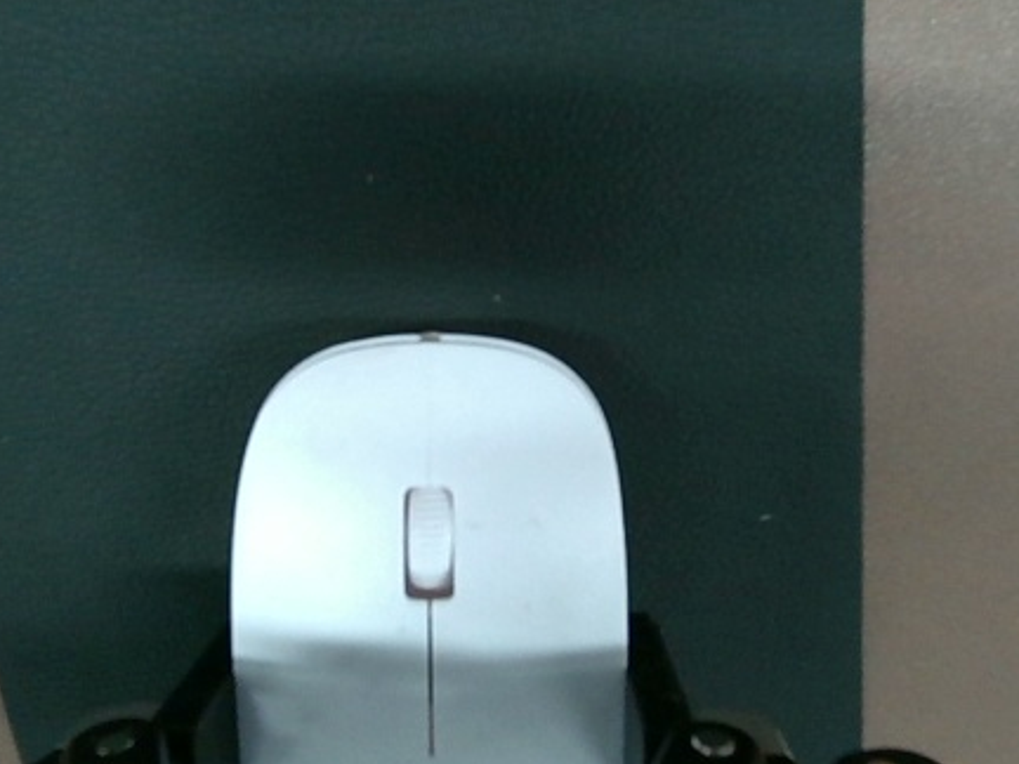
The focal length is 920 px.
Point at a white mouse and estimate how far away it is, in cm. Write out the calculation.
Location: (430, 609)
Edge pixels: (232, 616), (626, 616)
Size in the image = 626 - 232 = 394 px
Actual size ~ 5.5 cm
Distance = focal length * actual size / size in the image = 920 * 5.5 / 394 = 12.8 cm
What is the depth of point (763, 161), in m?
0.157
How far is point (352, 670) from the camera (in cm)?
12.7
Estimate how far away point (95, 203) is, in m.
0.146
